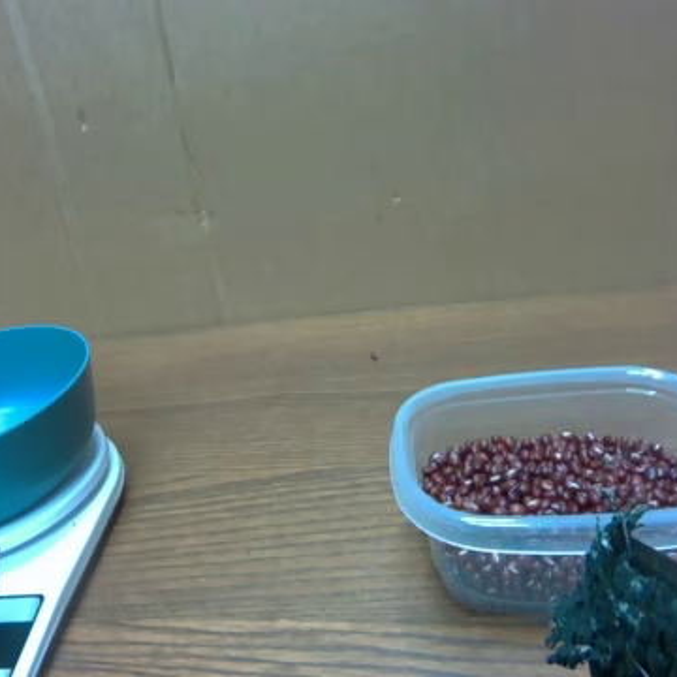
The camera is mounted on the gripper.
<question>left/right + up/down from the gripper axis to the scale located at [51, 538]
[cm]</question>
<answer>13.9 centimeters to the left, 18.1 centimeters down</answer>
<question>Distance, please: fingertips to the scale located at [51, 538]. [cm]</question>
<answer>30.3 centimeters</answer>
